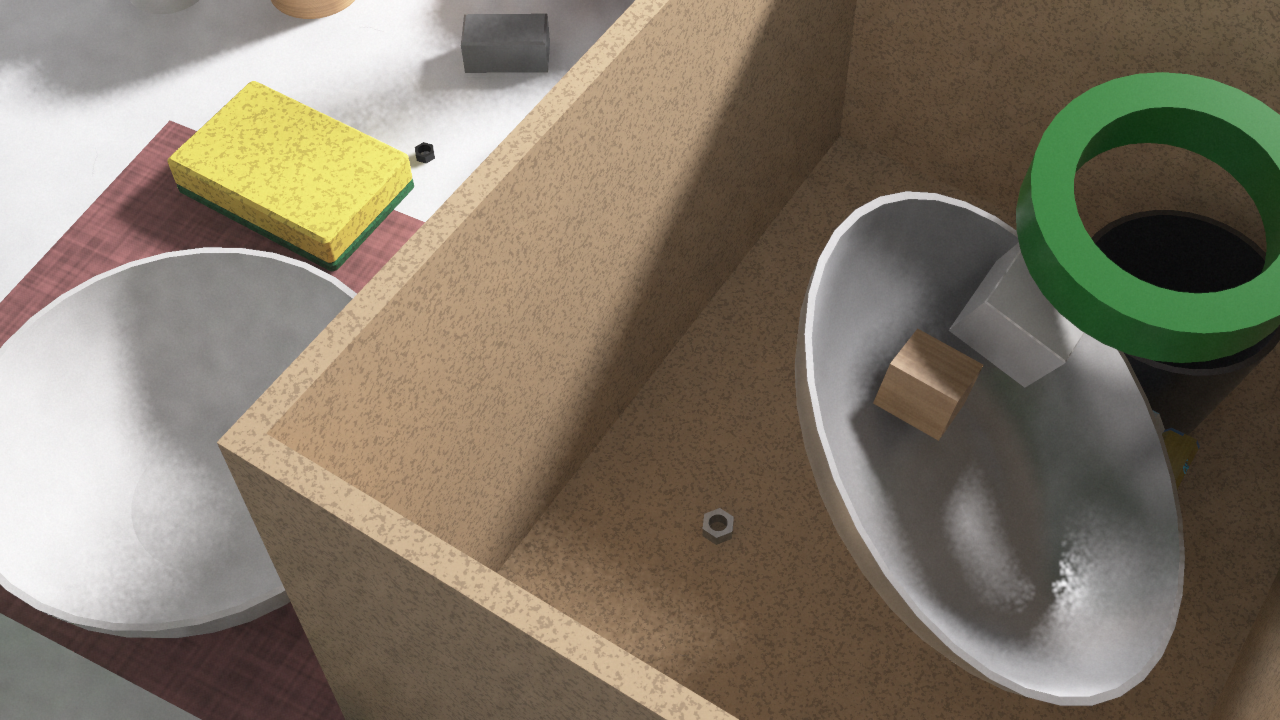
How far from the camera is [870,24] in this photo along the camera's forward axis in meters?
0.73

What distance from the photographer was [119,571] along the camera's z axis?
0.66 m

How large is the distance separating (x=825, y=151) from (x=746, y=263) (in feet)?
0.27

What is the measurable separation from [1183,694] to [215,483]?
42.3 centimetres

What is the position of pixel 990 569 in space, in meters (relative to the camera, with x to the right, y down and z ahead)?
(0.128, 0.077, 0.564)

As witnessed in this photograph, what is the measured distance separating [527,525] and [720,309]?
14.9 cm

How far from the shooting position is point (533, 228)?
0.54 m

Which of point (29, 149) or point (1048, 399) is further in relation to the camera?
point (29, 149)

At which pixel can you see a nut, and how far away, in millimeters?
(422, 149), 807 millimeters

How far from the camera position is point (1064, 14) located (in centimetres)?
66.5

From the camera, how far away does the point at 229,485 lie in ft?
2.26

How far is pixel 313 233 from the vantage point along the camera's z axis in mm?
746

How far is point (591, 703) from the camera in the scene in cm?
42.2

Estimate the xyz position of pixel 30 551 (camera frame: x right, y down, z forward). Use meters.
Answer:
(-0.253, 0.080, 0.640)

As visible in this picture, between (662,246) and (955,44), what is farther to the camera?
(955,44)

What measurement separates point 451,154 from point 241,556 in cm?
24.9

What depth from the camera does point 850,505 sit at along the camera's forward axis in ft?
1.56

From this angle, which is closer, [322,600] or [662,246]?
[322,600]
